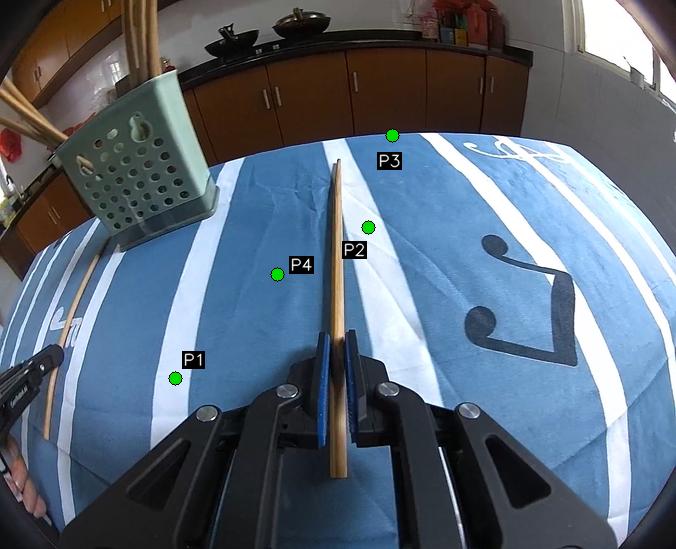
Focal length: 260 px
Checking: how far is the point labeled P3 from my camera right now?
approximately 30.3 centimetres

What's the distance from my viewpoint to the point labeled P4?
approximately 16.7 centimetres

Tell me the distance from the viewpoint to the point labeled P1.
approximately 12.4 centimetres

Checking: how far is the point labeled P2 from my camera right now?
approximately 18.8 centimetres

